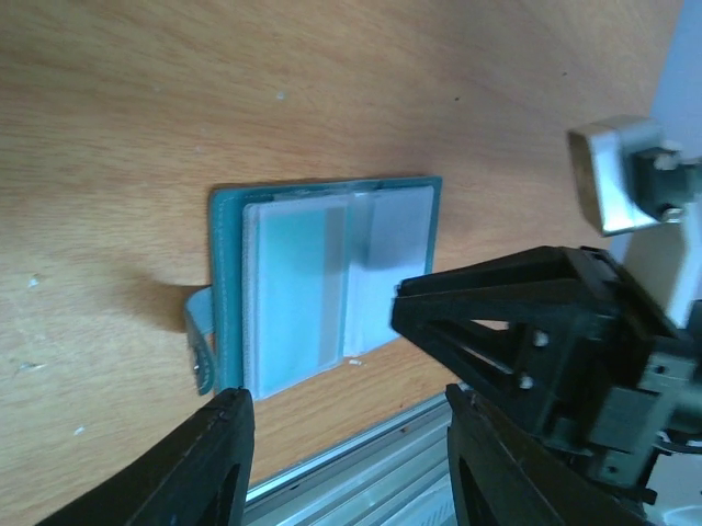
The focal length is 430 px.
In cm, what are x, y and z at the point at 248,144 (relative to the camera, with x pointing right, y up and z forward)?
(-4.1, 4.8, 17.8)

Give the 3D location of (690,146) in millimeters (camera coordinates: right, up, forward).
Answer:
(494, 164, 613)

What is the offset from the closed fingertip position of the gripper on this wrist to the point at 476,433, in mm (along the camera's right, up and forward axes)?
(23, 1, -16)

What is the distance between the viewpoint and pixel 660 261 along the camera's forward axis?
6.39 inches

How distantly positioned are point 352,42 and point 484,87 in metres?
0.13

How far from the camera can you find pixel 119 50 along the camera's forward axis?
13.6 cm

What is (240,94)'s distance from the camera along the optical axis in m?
0.17

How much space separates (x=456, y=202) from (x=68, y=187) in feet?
0.78

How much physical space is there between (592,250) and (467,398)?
0.16 meters

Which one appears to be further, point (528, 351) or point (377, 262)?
point (377, 262)

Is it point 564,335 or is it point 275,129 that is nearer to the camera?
point 564,335

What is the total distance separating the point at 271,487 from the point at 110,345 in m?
0.14

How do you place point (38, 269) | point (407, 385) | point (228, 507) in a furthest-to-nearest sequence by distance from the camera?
point (407, 385) > point (38, 269) > point (228, 507)

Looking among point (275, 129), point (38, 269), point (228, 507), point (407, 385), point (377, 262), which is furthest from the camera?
point (407, 385)

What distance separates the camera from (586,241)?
562 millimetres

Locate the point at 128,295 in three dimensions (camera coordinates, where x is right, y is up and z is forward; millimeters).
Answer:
(-81, -13, 159)

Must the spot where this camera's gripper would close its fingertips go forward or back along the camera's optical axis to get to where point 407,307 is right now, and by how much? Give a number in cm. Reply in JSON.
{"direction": "forward", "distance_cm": 9.7}

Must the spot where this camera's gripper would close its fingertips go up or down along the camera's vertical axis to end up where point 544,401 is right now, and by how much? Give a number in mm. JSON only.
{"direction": "down", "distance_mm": 23}

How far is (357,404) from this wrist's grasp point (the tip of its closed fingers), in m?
0.20

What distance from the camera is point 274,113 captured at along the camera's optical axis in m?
0.18

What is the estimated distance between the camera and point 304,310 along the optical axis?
212 millimetres

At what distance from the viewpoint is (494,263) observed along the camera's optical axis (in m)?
0.20

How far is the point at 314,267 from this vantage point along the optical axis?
20.9 centimetres

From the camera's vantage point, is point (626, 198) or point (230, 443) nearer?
point (230, 443)

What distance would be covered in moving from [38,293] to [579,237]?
0.56 meters

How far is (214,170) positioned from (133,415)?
10.5cm

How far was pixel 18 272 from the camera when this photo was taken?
13.3 cm
